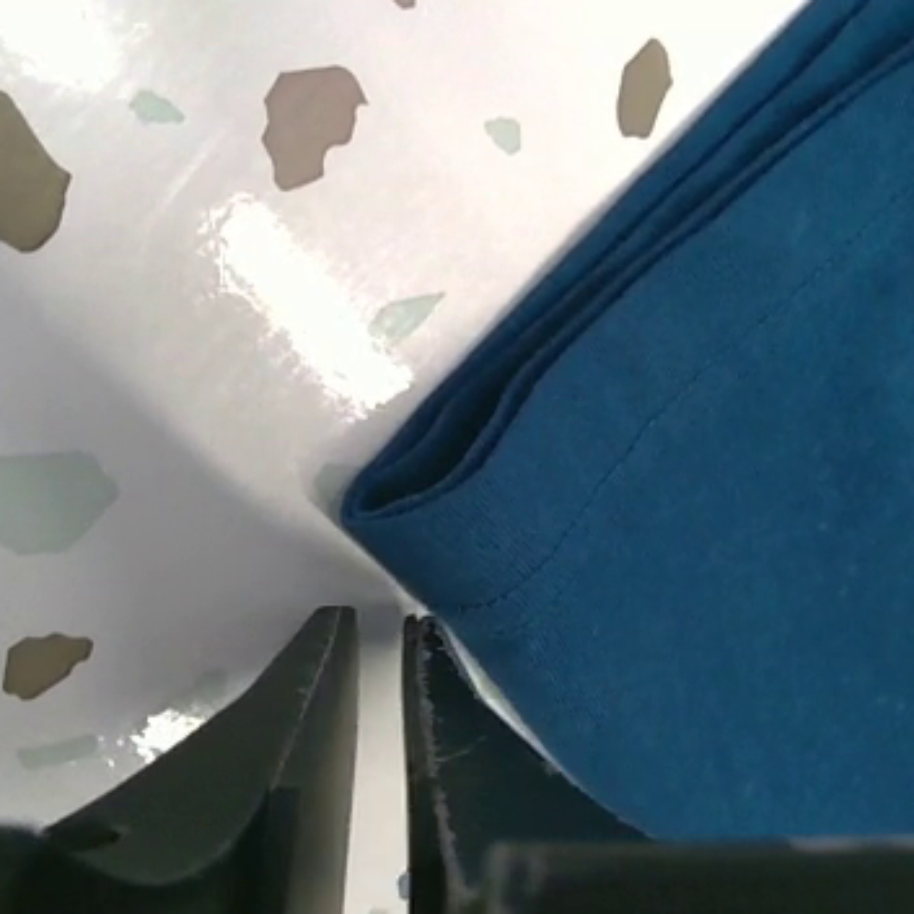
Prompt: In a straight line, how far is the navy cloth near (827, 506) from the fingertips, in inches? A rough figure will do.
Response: 3

